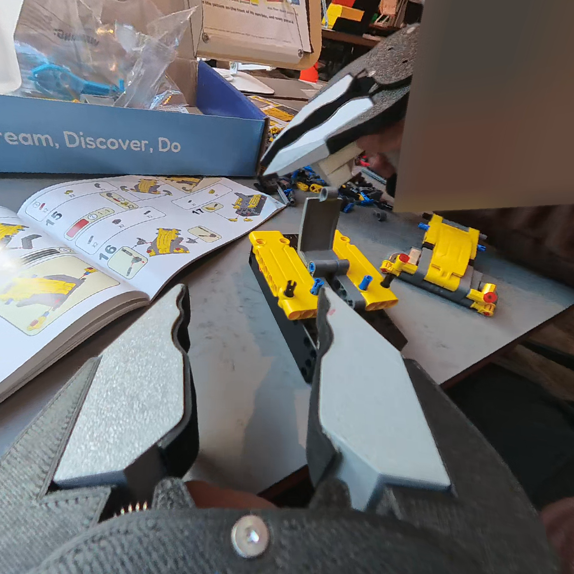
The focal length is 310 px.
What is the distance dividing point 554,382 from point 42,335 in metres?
1.59

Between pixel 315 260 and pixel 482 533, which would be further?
pixel 315 260

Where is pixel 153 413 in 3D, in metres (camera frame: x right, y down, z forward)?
(-0.032, 0.030, 0.069)

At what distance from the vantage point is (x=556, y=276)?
32.8cm

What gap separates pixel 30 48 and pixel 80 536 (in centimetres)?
28.9

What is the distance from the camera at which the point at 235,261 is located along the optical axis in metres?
0.23

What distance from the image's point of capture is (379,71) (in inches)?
10.63

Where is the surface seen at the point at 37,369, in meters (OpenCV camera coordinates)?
(-0.113, 0.038, 0.127)

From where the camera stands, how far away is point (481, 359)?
0.724 ft

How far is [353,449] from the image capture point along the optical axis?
0.215 feet

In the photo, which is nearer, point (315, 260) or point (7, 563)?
point (7, 563)

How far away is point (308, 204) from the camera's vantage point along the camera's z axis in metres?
0.19

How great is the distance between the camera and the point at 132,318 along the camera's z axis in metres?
0.17

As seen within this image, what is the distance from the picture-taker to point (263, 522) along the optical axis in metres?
0.05

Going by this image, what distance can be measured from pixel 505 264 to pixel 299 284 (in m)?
0.26

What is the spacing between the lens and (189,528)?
0.04 meters

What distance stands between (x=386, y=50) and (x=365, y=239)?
5.76 inches

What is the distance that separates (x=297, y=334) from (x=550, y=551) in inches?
4.95

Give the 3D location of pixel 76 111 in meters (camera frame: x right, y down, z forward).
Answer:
(-0.161, -0.131, 0.236)

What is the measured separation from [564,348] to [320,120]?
63.11 inches

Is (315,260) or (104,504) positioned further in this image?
(315,260)
